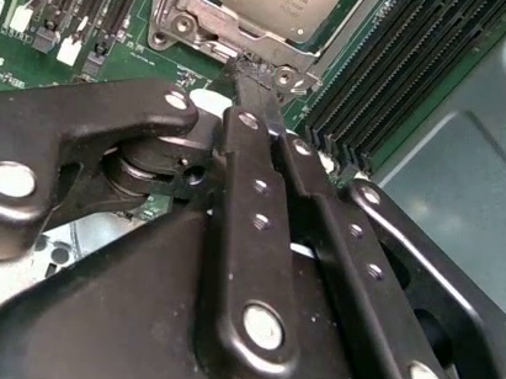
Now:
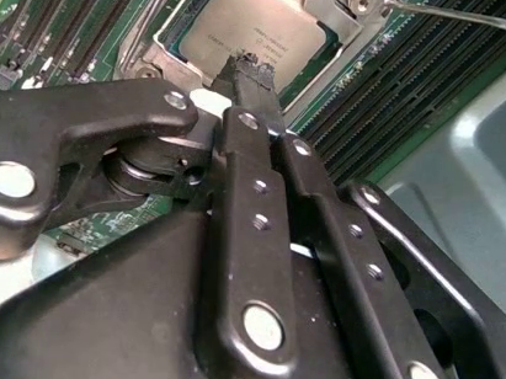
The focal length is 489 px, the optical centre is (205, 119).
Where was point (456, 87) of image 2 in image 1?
[504, 3]
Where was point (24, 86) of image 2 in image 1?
[63, 46]
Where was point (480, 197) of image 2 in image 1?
out of view
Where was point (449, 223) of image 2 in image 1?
out of view
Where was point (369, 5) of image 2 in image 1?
out of view
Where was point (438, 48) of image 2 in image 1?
out of view
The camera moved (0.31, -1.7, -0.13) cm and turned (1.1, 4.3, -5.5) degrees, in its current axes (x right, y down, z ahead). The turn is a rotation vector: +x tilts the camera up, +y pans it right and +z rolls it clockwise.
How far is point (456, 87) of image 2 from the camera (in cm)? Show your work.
Same point in image 1: (504, 3)
Lens distortion: small
Corrected for the turn = (504, 3) rotated by (-1.1, -4.3, 5.5) degrees = (463, 44)
Parallax in y = 44 − 87 = -43 px
Pixels from centre = 44 − 119 = -75 px
Depth = (focal length × move down − pixels from centre × move ahead) / parallax = (489 × (-1.7) − (-75) × (-0.13)) / (-43) = (-831.3 − 9.75) / (-43) = -841.05 / (-43) = 19.6 cm
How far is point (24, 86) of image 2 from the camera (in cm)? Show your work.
Same point in image 1: (63, 46)
Lens distortion: small
Corrected for the turn = (63, 46) rotated by (-1.1, -4.3, 5.5) degrees = (30, 39)
Parallax in y = 39 − 86 = -47 px
Pixels from centre = 39 − 119 = -80 px
Depth = (focal length × move down − pixels from centre × move ahead) / parallax = (489 × (-1.7) − (-80) × (-0.13)) / (-47) = (-831.3 − 10.4) / (-47) = -841.7 / (-47) = 17.9 cm
